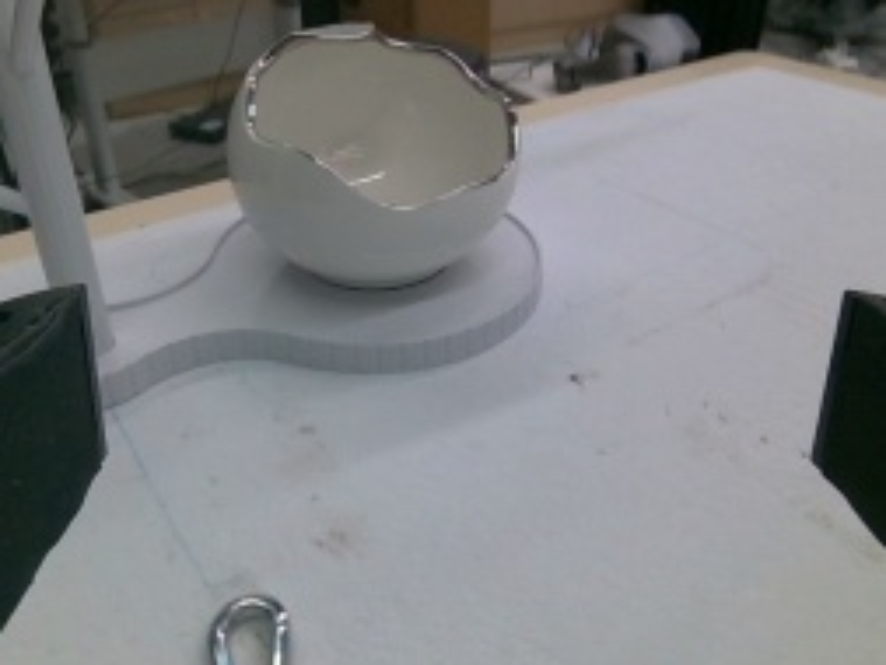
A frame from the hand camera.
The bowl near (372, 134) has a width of 129 mm.
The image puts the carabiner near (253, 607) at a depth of 225 mm.
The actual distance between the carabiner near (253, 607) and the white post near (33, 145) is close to 176 mm.
